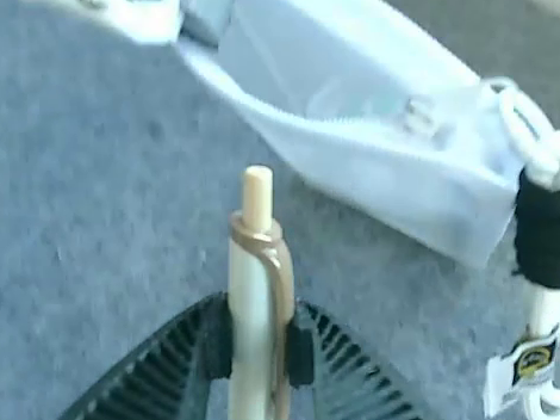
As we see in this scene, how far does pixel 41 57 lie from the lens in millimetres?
423

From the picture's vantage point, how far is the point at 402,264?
315 mm

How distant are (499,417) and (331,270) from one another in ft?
0.371

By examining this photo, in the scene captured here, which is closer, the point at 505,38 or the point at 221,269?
the point at 221,269

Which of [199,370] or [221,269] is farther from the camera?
[221,269]

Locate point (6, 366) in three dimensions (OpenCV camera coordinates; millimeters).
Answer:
(-138, 79, 275)

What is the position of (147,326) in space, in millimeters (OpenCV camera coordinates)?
(-71, 62, 289)

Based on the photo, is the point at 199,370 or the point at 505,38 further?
the point at 505,38

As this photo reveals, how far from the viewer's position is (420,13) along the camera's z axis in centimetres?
47.7

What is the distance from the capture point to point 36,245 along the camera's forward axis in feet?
1.042

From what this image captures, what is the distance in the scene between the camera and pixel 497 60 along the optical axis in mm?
439

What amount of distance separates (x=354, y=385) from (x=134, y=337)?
21.2 cm

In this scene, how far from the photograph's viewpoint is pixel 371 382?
0.097m

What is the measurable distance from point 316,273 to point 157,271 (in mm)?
91

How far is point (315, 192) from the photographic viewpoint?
34.7 cm

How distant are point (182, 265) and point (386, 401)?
232 millimetres

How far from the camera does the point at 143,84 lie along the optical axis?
40.8cm

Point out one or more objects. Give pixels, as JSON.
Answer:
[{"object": "pen", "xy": [249, 269]}, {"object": "pouch", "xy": [347, 125]}]
